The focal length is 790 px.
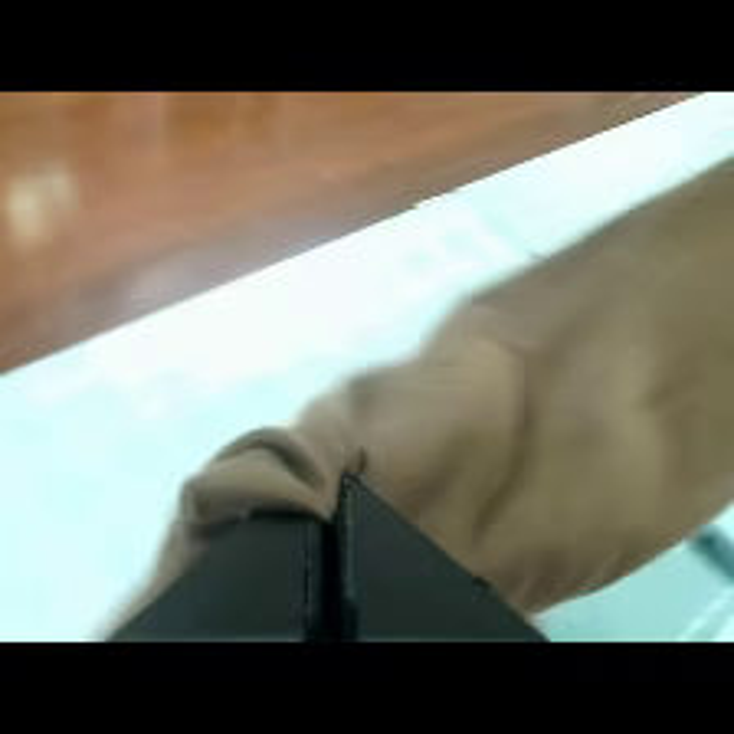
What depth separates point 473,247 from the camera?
1067mm

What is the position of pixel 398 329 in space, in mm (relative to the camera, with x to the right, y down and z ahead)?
(68, -60, 948)

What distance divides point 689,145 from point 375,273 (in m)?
0.704

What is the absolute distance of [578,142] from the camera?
4.298 feet

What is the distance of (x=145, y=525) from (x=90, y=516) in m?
0.052

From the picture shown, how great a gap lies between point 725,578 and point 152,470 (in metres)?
0.606

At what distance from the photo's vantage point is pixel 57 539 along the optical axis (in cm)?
71.9

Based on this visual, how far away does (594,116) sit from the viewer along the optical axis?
137.7 centimetres

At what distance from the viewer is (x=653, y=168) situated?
1279 millimetres

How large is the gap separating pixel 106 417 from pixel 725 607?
662 mm

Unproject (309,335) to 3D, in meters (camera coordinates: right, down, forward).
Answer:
(-0.037, -0.051, 0.915)

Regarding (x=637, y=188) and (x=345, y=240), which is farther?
(x=637, y=188)

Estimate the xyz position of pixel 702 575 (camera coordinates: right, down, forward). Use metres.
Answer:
(0.380, 0.206, 0.829)

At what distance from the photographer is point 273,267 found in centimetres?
97.6

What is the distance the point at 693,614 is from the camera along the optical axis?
0.798m

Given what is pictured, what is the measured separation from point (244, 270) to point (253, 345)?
148 mm

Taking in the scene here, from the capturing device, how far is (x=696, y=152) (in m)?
1.338

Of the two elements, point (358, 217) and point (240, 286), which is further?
point (358, 217)

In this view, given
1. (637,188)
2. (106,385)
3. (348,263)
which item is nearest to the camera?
(106,385)

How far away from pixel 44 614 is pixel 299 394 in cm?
33.6

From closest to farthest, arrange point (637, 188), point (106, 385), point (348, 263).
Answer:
point (106, 385) < point (348, 263) < point (637, 188)

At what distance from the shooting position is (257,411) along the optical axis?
841 millimetres

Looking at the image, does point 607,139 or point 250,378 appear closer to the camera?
point 250,378
